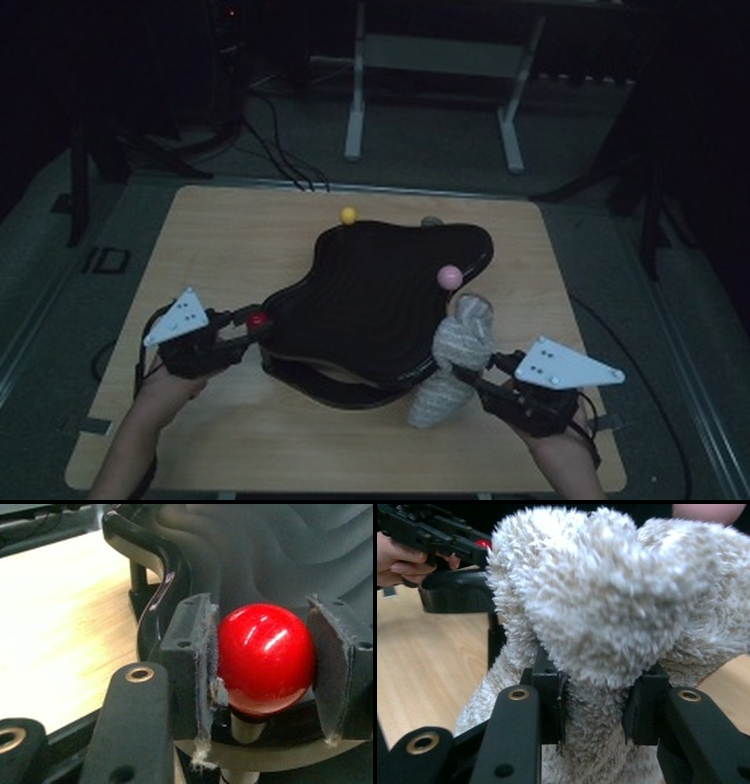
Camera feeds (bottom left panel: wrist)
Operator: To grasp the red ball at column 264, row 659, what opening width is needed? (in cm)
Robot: 2.7 centimetres or so.
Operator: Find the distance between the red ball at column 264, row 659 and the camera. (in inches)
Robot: About 3.5 inches.
